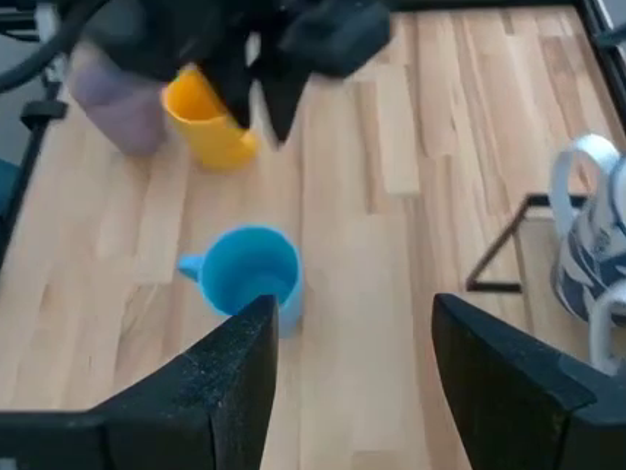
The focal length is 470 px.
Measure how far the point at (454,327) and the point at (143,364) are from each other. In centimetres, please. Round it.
Approx. 44 centimetres.
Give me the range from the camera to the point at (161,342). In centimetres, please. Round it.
Approx. 47 centimetres.
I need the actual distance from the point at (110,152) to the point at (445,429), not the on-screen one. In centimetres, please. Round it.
Approx. 49 centimetres.
